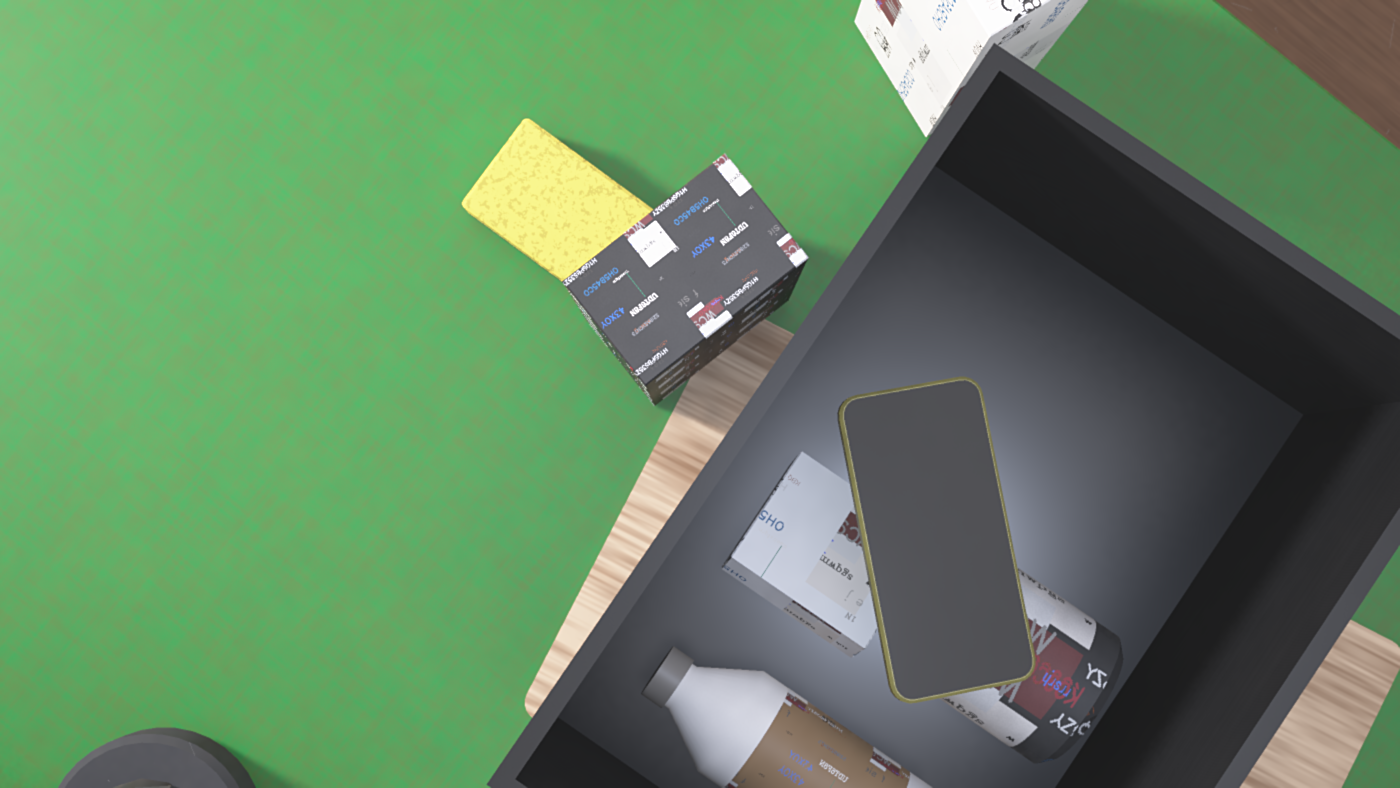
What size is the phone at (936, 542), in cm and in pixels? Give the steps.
Real span ≈ 15.3 cm
Edge pixels: (905, 386), (966, 692)
Span in pixels = sqrt((966 - 905)^2 + (692 - 386)^2) = 312 px
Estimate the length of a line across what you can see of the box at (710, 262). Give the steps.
Real span ≈ 9.5 cm
Edge pixels: (606, 345), (772, 213)
Span in pixels = sqrt((772 - 606)^2 + (345 - 213)^2) = 212 px
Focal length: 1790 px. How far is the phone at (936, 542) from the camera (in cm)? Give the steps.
Distance from the camera = focal length * real span / span in pixels = 1790 * 15.3 / 312 = 87.8 cm
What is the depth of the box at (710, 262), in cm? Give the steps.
Distance from the camera = focal length * real span / span in pixels = 1790 * 9.5 / 212 = 80.2 cm
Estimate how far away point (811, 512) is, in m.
0.936
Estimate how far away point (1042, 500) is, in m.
0.970
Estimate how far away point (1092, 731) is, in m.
0.963
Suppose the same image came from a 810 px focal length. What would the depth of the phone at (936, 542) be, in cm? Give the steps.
Distance from the camera = focal length * real span / span in pixels = 810 * 15.3 / 312 = 39.7 cm
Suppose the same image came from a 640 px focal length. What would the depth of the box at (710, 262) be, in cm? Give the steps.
Distance from the camera = focal length * real span / span in pixels = 640 * 9.5 / 212 = 28.7 cm
